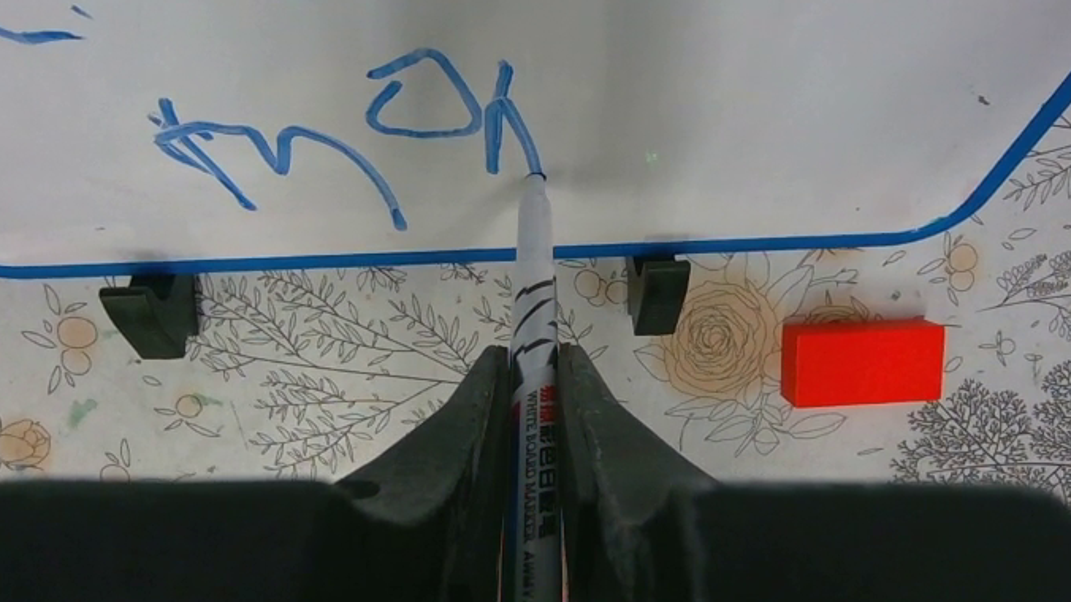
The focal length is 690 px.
Estimate the physical length of the red block at pixel x=854, y=363 from the picture.
1: 77 millimeters
2: 52 millimeters
2
Do you know how wide the red block at pixel x=854, y=363 is? Answer in mm. No need to be exact.
26 millimeters
I need to know which is nearer the camera, the whiteboard at pixel x=206, y=78 or the red block at pixel x=854, y=363.
1: the red block
2: the whiteboard
2
